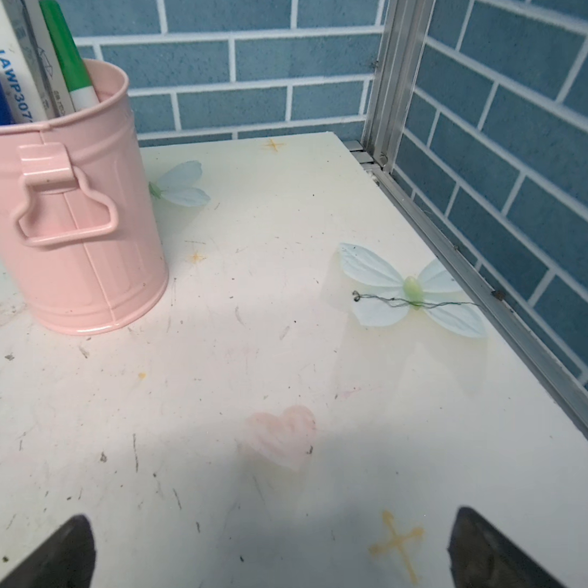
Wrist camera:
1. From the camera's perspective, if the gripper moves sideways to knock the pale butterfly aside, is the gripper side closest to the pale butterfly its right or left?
right
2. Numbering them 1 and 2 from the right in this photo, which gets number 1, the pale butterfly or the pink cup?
the pale butterfly
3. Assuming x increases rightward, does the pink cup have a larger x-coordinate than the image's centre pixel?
no
